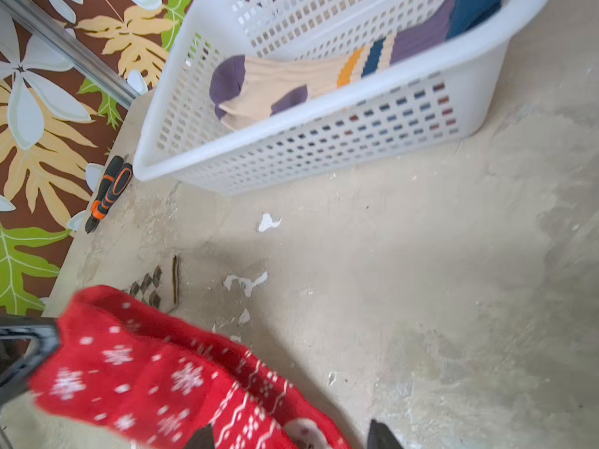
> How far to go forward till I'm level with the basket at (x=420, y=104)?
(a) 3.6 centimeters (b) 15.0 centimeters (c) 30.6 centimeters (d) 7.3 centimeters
b
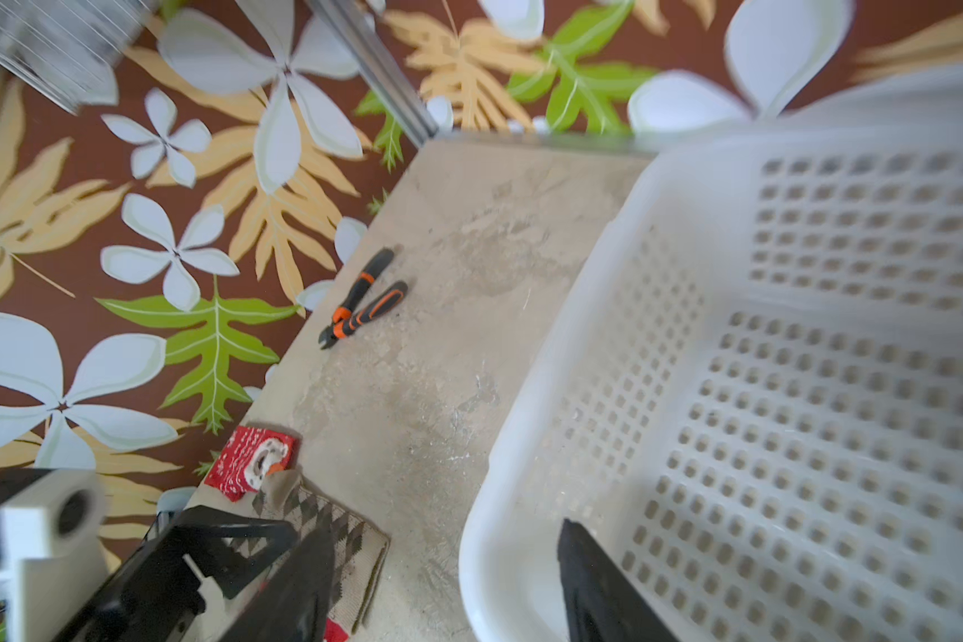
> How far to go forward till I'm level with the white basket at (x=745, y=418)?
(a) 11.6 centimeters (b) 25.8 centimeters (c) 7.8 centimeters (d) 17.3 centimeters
a
